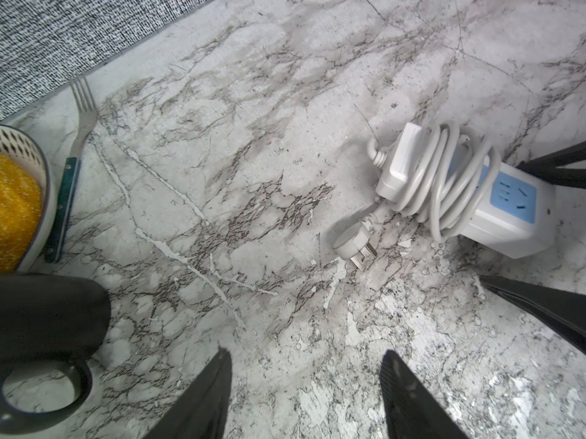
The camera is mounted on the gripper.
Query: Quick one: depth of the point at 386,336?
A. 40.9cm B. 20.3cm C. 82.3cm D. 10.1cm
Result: B. 20.3cm
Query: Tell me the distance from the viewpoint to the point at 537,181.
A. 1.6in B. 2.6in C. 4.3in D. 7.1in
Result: D. 7.1in
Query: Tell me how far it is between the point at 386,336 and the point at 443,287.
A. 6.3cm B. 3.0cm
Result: A. 6.3cm
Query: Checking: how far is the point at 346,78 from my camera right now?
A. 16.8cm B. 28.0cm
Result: B. 28.0cm
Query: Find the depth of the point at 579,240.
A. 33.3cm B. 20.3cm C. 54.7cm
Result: B. 20.3cm
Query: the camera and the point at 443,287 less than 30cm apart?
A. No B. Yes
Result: B. Yes
